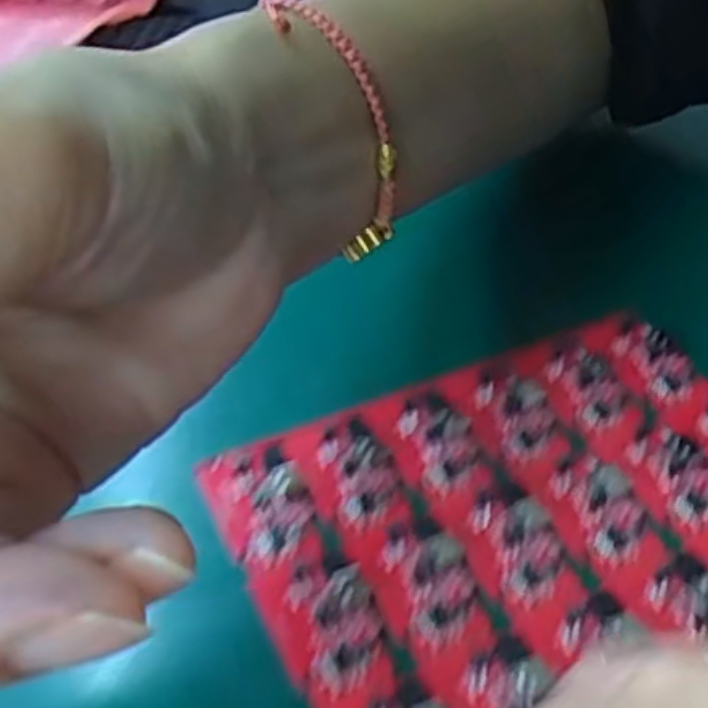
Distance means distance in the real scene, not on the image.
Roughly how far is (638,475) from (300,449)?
0.082 metres

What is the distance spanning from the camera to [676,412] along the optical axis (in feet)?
0.793

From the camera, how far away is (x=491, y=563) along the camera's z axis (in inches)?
8.17

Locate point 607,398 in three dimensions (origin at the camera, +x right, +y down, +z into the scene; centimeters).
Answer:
(6.6, 1.2, 24.7)

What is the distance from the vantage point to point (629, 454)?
23.1 cm

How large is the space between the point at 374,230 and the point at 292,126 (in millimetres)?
45

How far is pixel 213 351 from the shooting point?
0.173 meters

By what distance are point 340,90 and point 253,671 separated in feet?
0.396

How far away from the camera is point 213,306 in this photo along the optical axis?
0.548 feet

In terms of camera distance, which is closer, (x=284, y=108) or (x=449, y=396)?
(x=284, y=108)

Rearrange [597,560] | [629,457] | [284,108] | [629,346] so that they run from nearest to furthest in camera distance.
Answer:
[284,108], [597,560], [629,457], [629,346]

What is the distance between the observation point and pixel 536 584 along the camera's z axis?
203 mm

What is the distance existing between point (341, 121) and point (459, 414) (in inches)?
3.25

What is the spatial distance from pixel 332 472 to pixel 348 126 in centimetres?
8.2

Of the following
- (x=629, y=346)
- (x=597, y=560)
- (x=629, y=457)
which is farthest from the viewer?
(x=629, y=346)

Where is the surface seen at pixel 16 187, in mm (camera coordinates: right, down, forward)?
(-40, -20, 118)

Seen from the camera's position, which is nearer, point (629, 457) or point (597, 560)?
point (597, 560)

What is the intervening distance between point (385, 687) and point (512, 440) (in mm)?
76

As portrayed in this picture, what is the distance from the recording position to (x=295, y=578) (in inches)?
8.15

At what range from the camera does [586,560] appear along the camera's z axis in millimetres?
208

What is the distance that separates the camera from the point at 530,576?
20.4cm

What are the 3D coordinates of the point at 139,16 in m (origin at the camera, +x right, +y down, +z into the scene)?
(-0.101, -0.160, 0.466)

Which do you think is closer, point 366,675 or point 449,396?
point 366,675
